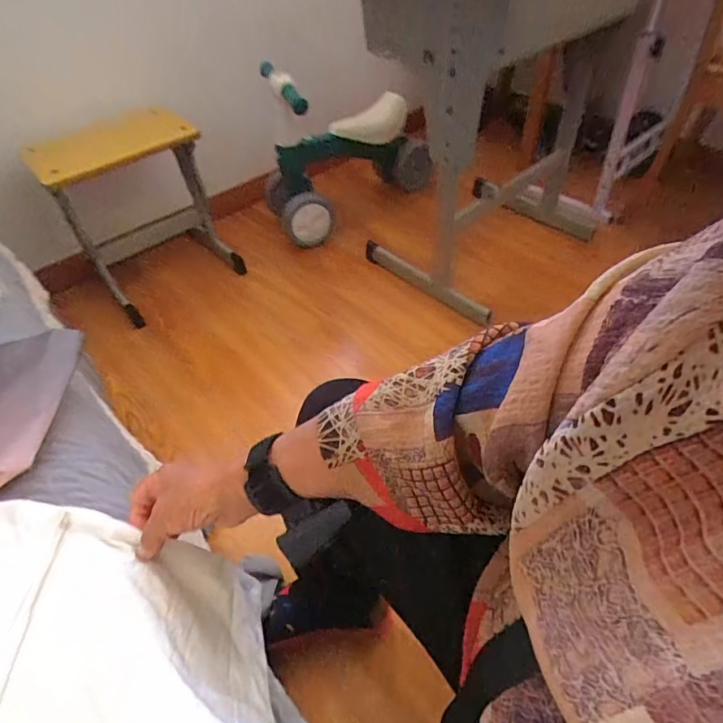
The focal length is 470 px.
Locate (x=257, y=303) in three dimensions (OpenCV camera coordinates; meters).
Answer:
(-0.280, -0.156, 1.250)

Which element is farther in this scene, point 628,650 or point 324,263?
point 324,263

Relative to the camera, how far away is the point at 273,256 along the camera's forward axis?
4.638 ft

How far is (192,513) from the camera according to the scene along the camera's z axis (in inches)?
15.18

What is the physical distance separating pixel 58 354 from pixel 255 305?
2.363 feet

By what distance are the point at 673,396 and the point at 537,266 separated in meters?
1.31

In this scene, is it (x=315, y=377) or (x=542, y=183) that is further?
(x=542, y=183)

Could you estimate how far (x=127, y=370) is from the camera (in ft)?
3.69

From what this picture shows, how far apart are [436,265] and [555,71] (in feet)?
1.64

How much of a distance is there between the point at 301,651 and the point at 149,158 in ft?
3.79

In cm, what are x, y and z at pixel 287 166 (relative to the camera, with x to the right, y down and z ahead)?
(-21.5, -56.4, 134.7)

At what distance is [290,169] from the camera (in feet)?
4.46

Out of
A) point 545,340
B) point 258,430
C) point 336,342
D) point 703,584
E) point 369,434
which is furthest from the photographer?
point 336,342

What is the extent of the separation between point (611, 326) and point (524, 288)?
4.201 feet

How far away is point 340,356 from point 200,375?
13.42 inches

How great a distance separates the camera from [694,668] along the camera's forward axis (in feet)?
0.50

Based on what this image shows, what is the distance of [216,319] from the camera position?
1.24 metres

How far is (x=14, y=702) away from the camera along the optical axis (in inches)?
12.63

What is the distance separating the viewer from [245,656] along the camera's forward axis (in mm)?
408

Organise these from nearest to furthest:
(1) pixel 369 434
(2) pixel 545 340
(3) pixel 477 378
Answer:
1. (2) pixel 545 340
2. (3) pixel 477 378
3. (1) pixel 369 434

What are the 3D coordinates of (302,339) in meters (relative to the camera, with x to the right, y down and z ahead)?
(-0.146, -0.053, 1.158)

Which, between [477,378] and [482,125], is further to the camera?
[482,125]

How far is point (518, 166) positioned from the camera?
58.73 inches
